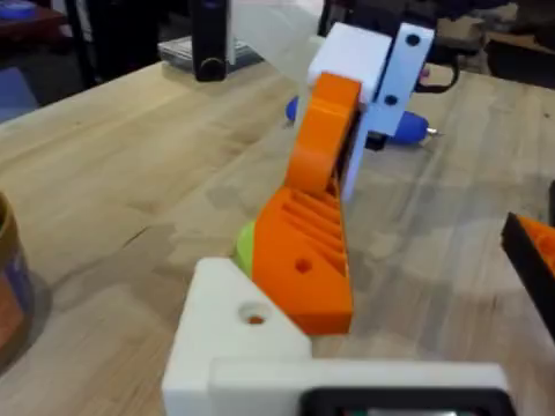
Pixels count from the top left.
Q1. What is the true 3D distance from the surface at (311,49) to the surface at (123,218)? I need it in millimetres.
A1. 278

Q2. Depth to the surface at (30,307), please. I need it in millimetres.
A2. 322

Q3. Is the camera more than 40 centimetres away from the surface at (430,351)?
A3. nope

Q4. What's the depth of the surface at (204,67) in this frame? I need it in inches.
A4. 14.1

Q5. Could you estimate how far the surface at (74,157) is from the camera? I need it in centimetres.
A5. 54.0

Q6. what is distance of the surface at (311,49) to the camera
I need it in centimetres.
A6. 26.9

